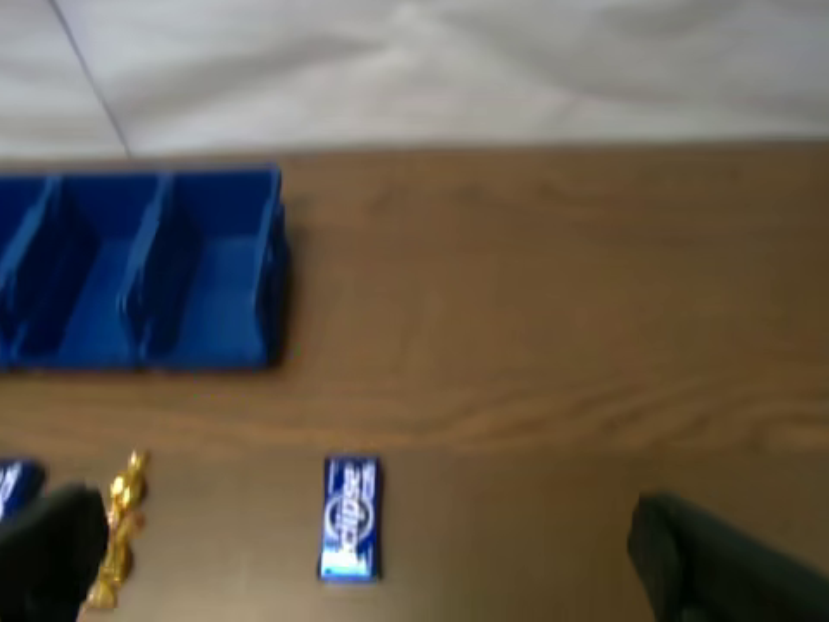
The physical length of the blue pack near (351, 493) comes to roughly 3.0 in.
Side to side, the width of the blue pack near (351, 493) is about 1.4 in.
The range from the camera to the tray near (137, 258) is 16.5 in.
